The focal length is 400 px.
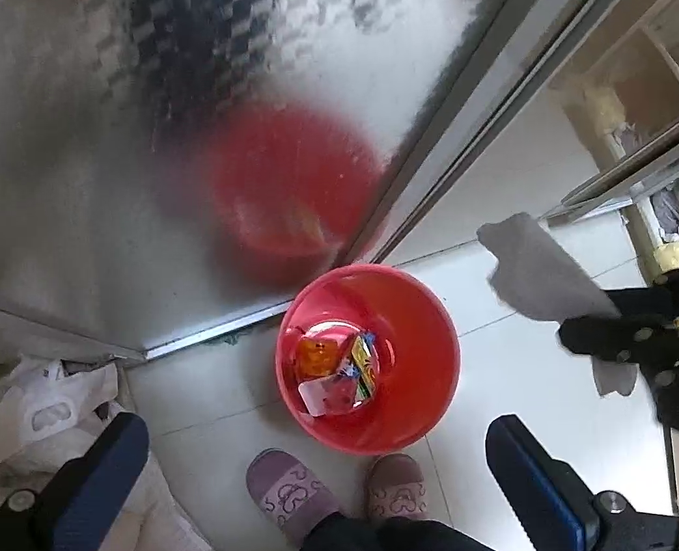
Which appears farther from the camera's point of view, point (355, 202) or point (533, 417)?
point (533, 417)

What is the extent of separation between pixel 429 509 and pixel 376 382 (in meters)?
0.266

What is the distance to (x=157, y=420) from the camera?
541 millimetres

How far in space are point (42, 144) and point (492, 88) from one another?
0.630 feet

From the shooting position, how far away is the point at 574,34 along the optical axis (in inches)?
5.93

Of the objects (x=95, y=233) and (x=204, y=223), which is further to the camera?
(x=204, y=223)

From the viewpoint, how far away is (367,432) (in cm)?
48.8

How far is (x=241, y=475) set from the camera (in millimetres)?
548

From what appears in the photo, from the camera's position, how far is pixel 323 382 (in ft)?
1.828

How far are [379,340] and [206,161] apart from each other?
1.516ft

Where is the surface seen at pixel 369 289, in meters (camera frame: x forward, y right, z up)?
(0.491, 0.037, -0.017)

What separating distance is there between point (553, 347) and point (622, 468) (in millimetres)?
397

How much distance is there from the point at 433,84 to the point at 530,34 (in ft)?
0.185

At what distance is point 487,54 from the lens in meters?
0.144

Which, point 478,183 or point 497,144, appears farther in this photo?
point 478,183

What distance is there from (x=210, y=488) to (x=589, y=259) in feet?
3.024

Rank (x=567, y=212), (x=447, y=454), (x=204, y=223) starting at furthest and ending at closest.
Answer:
(x=567, y=212)
(x=447, y=454)
(x=204, y=223)

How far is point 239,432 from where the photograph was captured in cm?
56.6

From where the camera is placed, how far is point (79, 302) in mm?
257

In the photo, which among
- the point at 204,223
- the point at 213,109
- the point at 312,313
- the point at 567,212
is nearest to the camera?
the point at 213,109

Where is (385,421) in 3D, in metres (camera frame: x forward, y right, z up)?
(0.495, 0.063, -0.192)

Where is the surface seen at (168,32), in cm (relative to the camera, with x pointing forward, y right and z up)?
(9.2, -4.8, 7.2)

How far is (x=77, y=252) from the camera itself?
0.190 meters
